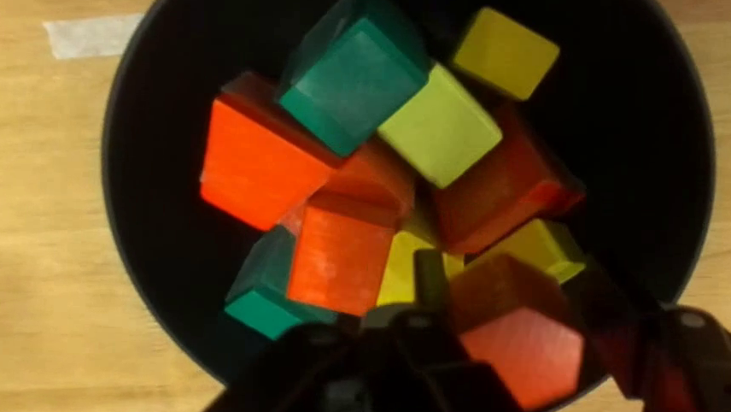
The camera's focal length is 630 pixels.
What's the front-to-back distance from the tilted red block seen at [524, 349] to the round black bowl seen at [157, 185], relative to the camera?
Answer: 0.042 m
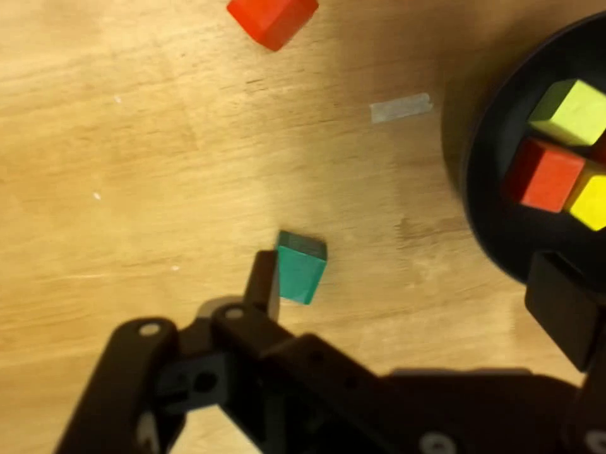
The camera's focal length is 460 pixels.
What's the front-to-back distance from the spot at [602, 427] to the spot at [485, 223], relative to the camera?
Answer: 0.223 m
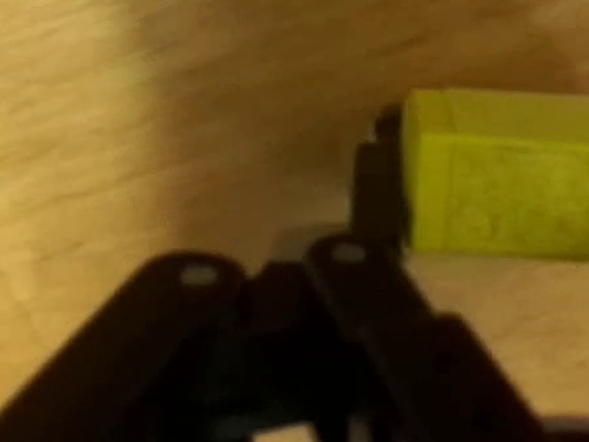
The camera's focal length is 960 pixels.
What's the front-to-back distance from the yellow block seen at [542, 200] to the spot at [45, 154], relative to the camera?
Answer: 0.038 m
